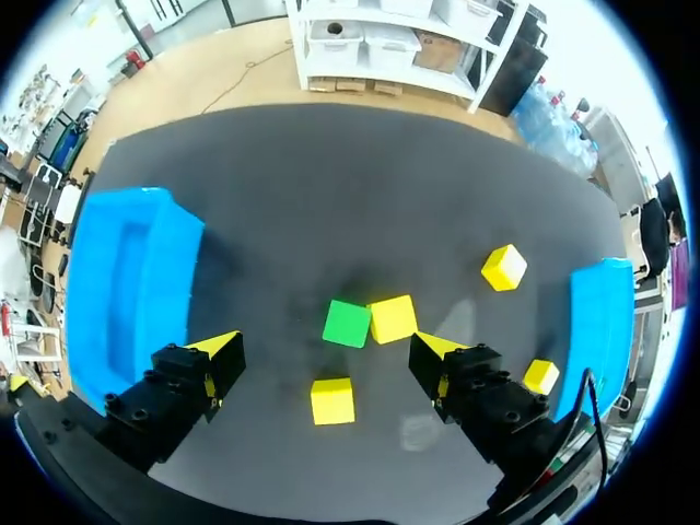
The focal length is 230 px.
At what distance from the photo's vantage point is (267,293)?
186mm

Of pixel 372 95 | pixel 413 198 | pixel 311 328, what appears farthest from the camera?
pixel 372 95

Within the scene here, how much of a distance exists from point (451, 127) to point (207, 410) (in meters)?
0.324

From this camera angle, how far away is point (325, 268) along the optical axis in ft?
0.622

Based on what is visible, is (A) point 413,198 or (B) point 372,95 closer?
(A) point 413,198

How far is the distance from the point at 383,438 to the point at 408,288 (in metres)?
0.139

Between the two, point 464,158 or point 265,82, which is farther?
point 265,82

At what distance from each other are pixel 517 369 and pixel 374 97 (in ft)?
4.675

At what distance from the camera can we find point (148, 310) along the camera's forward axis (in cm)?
12.5

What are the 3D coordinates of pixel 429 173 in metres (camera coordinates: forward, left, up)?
(0.208, -0.093, 0.082)

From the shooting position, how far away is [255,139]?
0.729 ft

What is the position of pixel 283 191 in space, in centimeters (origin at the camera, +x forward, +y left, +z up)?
(20.6, 4.9, 5.9)

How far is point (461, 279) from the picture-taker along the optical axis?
0.604ft

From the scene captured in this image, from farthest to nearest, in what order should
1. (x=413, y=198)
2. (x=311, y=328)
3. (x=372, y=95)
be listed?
(x=372, y=95), (x=413, y=198), (x=311, y=328)

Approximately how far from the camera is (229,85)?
118.8 cm

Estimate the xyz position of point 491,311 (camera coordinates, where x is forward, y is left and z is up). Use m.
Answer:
(0.176, -0.145, -0.052)

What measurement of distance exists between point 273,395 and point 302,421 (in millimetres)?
34

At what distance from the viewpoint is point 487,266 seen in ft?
0.592

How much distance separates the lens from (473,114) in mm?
1113

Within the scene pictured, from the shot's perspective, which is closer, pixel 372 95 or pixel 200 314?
pixel 200 314

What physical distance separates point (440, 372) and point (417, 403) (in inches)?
4.69

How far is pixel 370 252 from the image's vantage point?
192mm

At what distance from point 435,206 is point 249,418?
0.262 metres
